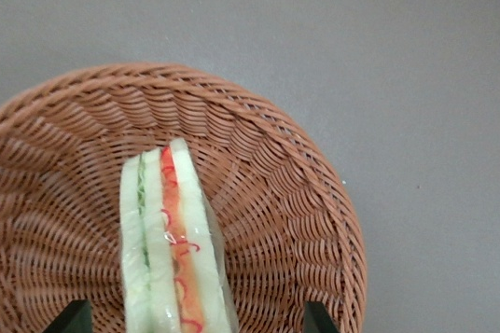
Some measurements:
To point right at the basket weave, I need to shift 13.5cm to the left and 1.7cm up.
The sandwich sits 2.2cm from the gripper's fingertips.
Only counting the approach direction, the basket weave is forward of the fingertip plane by 11.1cm.
